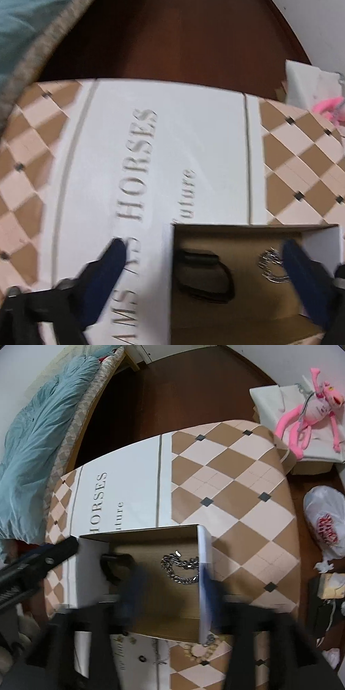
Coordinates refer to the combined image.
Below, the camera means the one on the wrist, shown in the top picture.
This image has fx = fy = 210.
Question: Tell me the distance from the viewpoint to the open cardboard box at pixel column 325, row 242. No need to be exact.
Answer: 177 millimeters

Question: Need depth of the black watch at pixel column 203, row 276 from the camera. No need to be exact.
Answer: 206 millimeters

Question: Let me know the depth of pixel column 93, row 271. No need to be exact.
Answer: 83 millimeters

Question: Need depth of pixel column 291, row 81 from the camera. No need to be exact.
Answer: 674 millimeters

Question: farther from camera: pixel column 107, row 43 than pixel column 187, row 208? (Y/N)
Answer: Y

Question: Check: pixel column 138, row 276 nearer than 100 millimeters to camera? (Y/N)
Answer: N

